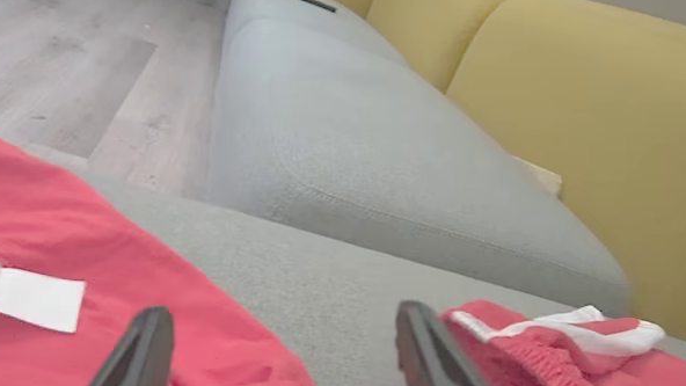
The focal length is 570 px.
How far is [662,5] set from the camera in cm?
156.2

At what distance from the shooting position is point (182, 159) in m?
1.411

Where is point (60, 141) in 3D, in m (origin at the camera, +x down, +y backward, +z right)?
(-0.116, -1.229, -0.628)

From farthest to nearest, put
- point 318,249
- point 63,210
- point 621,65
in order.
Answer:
point 621,65, point 318,249, point 63,210

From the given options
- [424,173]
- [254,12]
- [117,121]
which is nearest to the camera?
[424,173]

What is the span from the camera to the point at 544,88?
51.62 inches

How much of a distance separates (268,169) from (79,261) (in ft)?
1.540

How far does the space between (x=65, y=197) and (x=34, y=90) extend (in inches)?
53.65

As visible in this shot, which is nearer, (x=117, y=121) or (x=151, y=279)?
(x=151, y=279)

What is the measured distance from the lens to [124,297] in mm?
243

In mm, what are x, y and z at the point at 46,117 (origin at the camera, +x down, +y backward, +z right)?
(-183, -1320, -706)

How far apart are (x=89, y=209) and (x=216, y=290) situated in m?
0.074

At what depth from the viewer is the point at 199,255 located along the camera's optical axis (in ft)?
1.125

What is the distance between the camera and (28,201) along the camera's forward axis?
0.864ft

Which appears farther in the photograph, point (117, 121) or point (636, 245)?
point (117, 121)

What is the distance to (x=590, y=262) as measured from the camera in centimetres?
80.3

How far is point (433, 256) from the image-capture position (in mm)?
695

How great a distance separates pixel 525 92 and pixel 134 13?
6.460 feet

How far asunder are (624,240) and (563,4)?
726 mm

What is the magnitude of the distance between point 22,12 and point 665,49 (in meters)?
1.962

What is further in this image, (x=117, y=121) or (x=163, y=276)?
(x=117, y=121)

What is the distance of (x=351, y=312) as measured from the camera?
0.353 meters

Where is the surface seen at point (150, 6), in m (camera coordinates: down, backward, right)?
(-0.937, -2.913, -0.975)
